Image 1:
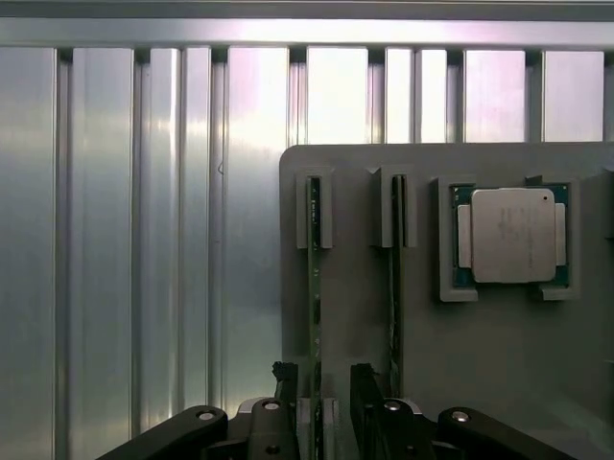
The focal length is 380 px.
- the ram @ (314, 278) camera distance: 16.6 centimeters
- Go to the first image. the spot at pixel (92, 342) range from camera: 19.0 centimeters
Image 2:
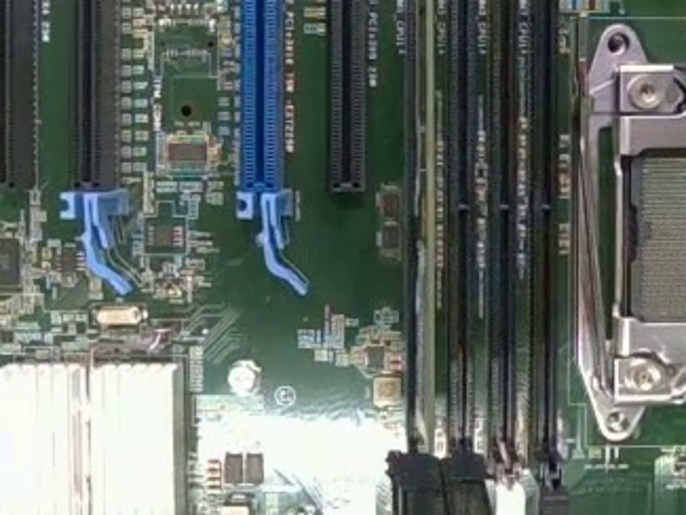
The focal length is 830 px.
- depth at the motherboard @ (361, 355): 21.1 centimeters
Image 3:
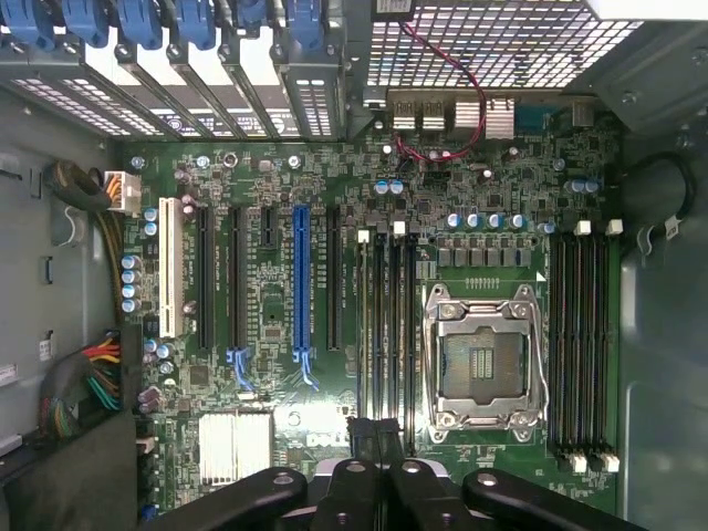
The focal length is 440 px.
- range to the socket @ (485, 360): 28.1 centimeters
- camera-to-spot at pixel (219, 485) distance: 28.0 centimeters
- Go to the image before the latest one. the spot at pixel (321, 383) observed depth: 21.3 centimeters
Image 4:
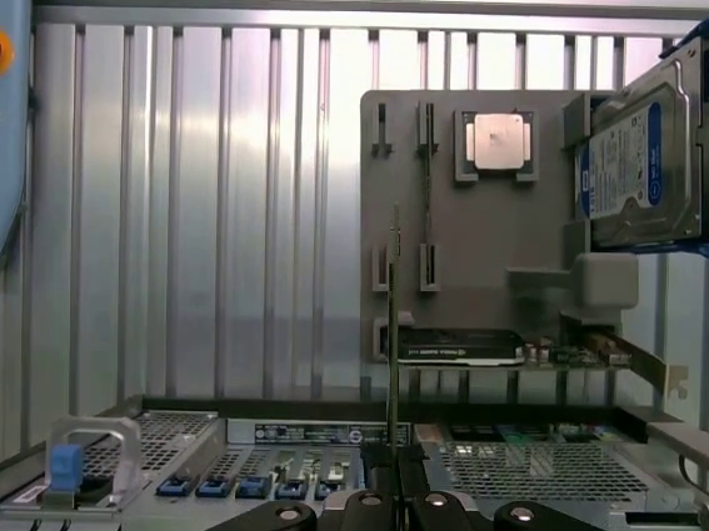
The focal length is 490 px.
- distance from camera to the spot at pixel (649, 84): 28.2 centimeters
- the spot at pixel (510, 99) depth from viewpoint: 39.0 centimeters
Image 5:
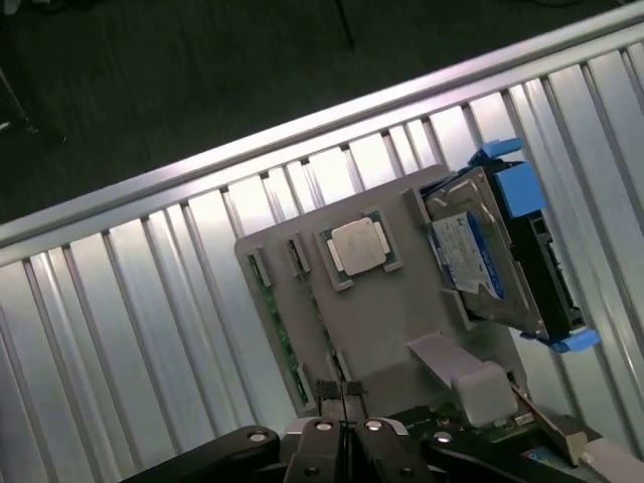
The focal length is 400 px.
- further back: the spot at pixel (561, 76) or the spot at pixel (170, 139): the spot at pixel (170, 139)
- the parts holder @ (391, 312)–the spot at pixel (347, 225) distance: 8.8 centimeters
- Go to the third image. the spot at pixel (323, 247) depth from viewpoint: 28.2 centimeters
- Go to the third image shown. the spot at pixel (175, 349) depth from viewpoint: 28.2 centimeters
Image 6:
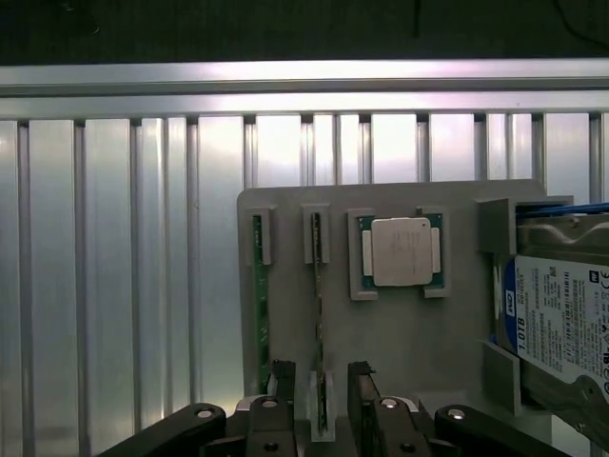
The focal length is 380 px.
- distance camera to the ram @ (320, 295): 24.1 centimeters
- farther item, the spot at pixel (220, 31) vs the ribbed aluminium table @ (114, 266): the spot at pixel (220, 31)
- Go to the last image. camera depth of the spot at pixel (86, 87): 25.8 centimeters
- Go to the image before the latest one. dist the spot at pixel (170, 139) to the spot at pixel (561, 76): 111.5 centimeters
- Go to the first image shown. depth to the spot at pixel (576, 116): 18.9 centimeters
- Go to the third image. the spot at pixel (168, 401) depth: 28.2 centimeters
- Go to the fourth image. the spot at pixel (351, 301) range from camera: 39.6 centimeters
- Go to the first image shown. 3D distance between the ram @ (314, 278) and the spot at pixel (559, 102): 15.4 centimeters
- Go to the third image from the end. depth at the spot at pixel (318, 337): 39.7 centimeters
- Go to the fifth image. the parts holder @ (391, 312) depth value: 35.7 centimeters
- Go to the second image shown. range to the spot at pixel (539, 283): 20.5 centimeters
